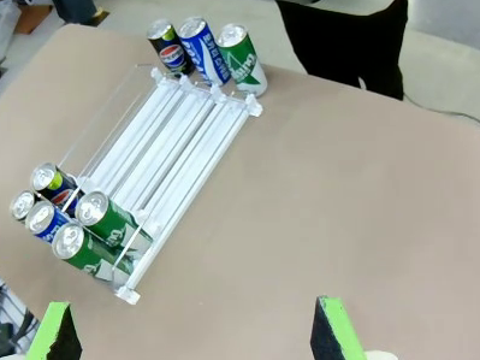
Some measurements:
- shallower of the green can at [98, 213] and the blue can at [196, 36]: green can
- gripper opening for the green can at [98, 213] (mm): 49
